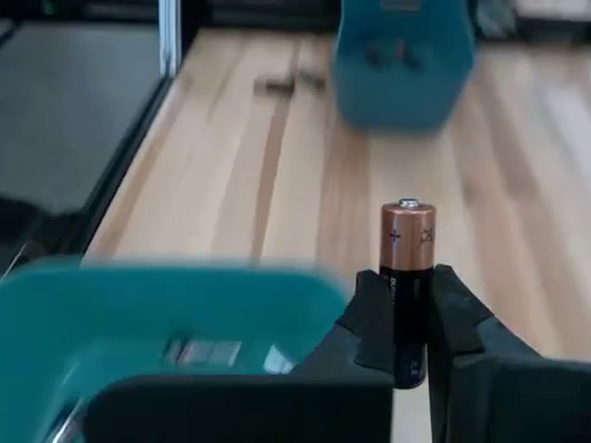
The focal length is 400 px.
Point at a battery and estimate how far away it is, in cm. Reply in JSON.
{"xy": [408, 215], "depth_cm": 9.0}
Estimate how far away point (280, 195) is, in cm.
36.9
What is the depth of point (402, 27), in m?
0.513
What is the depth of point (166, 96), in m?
0.456
